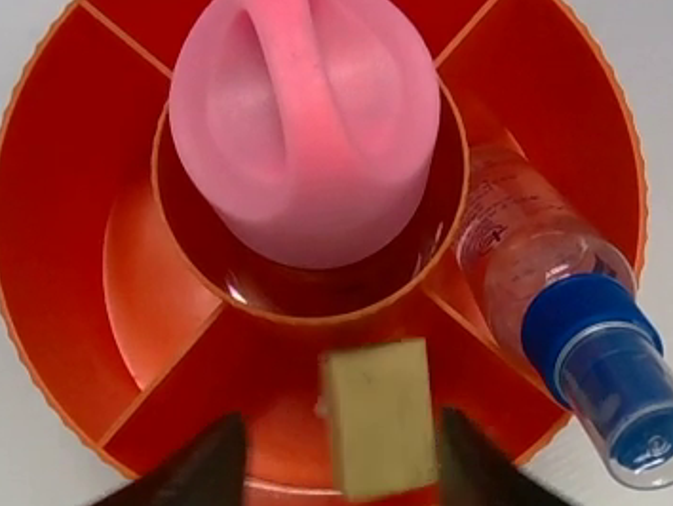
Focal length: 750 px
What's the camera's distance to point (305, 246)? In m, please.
0.125 m.

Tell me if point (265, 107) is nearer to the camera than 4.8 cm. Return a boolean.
False

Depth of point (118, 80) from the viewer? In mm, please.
204 mm.

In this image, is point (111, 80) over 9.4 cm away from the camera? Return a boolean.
True

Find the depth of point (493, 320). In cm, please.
16.1 cm.

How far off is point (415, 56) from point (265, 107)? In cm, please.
2.4 cm.

